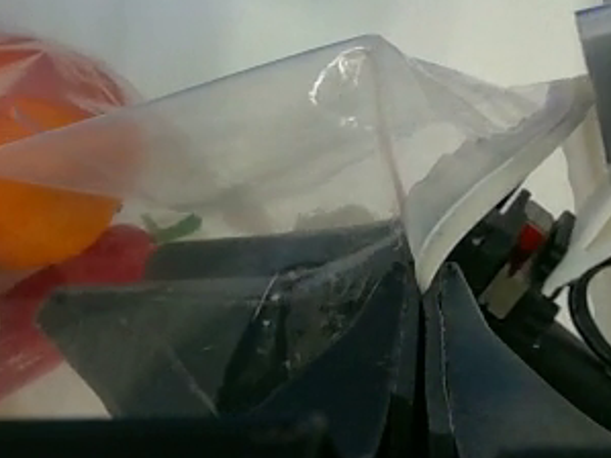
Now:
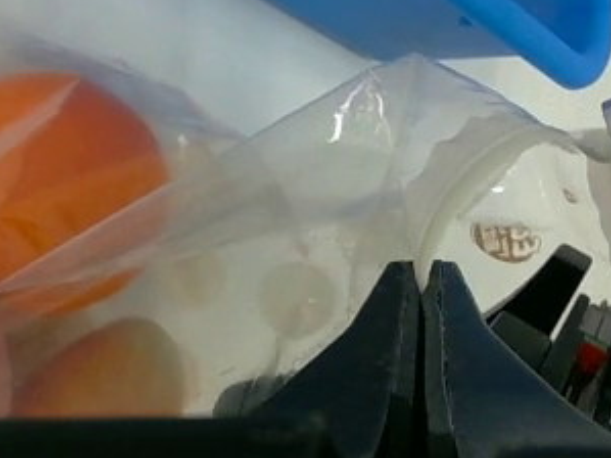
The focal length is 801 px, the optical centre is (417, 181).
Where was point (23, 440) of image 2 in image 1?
on the gripper
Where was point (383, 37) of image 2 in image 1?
out of view
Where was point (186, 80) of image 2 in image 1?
out of view
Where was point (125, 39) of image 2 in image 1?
out of view
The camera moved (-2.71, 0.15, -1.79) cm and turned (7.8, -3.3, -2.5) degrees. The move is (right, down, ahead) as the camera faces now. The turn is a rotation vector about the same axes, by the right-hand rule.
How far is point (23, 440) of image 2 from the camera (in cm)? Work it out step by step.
In image 1: it moves with the camera, so can't triangulate
Depth by eye ≈ 3.5 cm
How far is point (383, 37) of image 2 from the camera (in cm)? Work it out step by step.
In image 1: out of view, so can't triangulate
Depth by eye ≈ 40.1 cm
